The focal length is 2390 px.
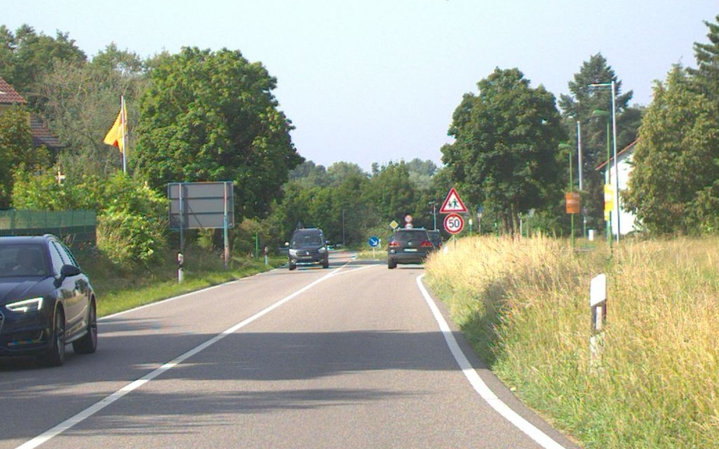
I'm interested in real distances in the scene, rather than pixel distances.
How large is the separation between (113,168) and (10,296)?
47836 mm

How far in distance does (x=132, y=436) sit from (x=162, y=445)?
63 cm

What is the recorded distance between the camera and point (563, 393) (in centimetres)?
1899

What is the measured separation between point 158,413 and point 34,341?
752cm

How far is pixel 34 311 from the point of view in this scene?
2569 centimetres

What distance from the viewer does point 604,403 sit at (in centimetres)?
1708

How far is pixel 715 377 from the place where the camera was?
14.2m

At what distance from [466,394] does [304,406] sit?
1.82 metres

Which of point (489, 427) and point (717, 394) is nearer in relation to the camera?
point (717, 394)

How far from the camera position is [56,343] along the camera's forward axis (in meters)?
25.8

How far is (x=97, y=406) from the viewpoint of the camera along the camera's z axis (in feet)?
63.7

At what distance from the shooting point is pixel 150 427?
1715 centimetres

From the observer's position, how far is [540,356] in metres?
22.7

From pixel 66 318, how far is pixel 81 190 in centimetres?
4630

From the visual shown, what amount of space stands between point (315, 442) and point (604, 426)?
1973 mm

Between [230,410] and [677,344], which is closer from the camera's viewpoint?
[677,344]

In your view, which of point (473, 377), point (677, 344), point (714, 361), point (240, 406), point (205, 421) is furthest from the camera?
point (473, 377)

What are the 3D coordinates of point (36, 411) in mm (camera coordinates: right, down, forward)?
(-2550, 1471, 18814)

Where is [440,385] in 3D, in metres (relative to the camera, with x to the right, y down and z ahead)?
(0.73, 1.43, 21.49)

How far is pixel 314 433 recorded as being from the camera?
54.6 feet

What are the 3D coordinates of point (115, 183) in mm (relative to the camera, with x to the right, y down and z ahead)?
(-7513, -1250, 73517)

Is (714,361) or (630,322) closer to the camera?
(714,361)

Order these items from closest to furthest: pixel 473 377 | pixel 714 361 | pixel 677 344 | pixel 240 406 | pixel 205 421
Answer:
pixel 714 361 → pixel 677 344 → pixel 205 421 → pixel 240 406 → pixel 473 377
